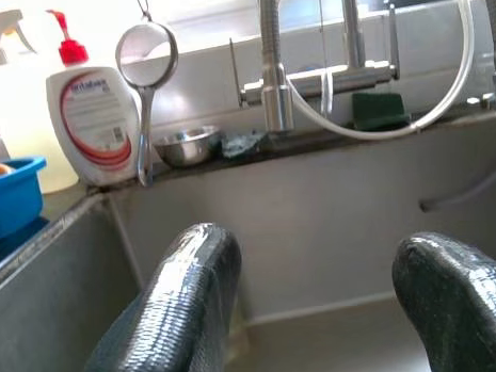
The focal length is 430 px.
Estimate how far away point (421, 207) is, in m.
0.550
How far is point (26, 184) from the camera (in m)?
0.385
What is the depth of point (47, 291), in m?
0.358
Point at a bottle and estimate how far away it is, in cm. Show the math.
Location: (91, 102)
Edges: (73, 39), (112, 182)
Span in the image = √((112 − 73)² + (182 − 39)²) = 148 px
True span ≈ 16.4 cm
Distance from the camera = focal length × true span / span in the image = 430 × 16.4 / 148 = 47.6 cm
